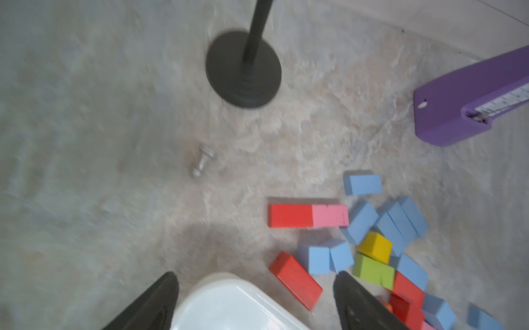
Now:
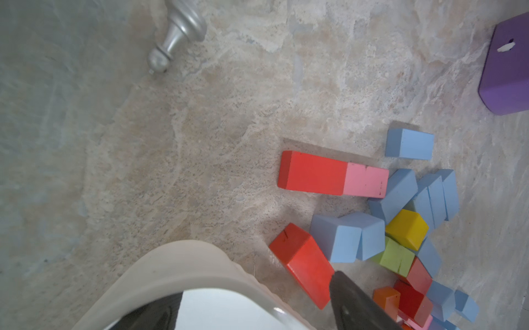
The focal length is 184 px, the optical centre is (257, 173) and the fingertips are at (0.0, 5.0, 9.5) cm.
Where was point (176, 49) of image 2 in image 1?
[205, 166]
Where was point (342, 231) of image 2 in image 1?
[313, 251]
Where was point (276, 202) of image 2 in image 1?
[269, 238]
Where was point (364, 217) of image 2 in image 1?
[335, 241]
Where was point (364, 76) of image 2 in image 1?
[315, 149]
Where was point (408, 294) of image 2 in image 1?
[398, 304]
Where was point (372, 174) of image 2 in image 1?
[333, 210]
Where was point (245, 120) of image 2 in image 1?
[242, 191]
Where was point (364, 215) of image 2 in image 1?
[336, 239]
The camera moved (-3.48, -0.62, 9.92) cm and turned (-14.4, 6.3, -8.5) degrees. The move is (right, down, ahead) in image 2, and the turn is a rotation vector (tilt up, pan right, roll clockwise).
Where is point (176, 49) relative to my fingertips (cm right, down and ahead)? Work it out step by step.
Match in image 1: (205, 166)
Lens distortion: small, but non-square pixels can throw off triangulation
Depth by eye ≈ 10.9 cm
Right of the camera ≈ -4.8 cm
Down from the camera ≈ -6.9 cm
Offset = (right, down, depth) − fingertips = (-4.8, -6.9, 10.9) − (0.0, 5.0, 9.5) = (-4.8, -11.9, 1.4) cm
Between the fingers? no
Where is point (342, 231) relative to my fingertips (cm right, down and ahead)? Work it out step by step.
Match in image 1: (313, 251)
Lens distortion: small
Corrected for the turn = (313, 251) rotated by (14.4, -6.3, 8.5) degrees = (281, 205)
Shift in x = 281 − 342 = -61 px
Pixels from centre = 281 − 257 = 24 px
Depth = (focal length × move right − pixels from centre × move ahead) ÷ shift = (184 × (-3.48) − 24 × 9.92) ÷ (-61) = (-640.32 − 238.08) ÷ (-61) = -878.4 ÷ (-61) = 14.4 cm
Right of the camera ≈ 6.7 cm
Down from the camera ≈ 4.2 cm
Offset = (right, down, depth) − fingertips = (6.7, 4.2, 14.4) − (0.0, 5.0, 9.5) = (6.7, -0.8, 4.9) cm
Between the fingers? no
